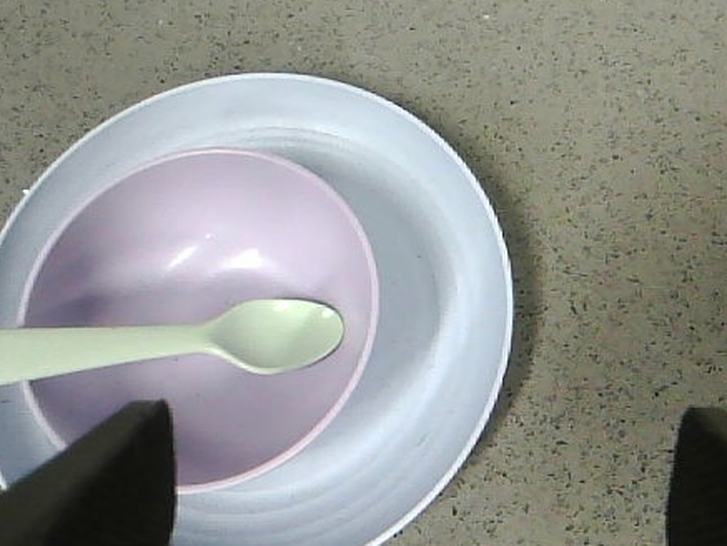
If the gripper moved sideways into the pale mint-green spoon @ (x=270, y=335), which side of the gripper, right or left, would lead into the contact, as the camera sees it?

left

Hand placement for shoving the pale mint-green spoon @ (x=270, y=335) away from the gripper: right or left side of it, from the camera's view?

right

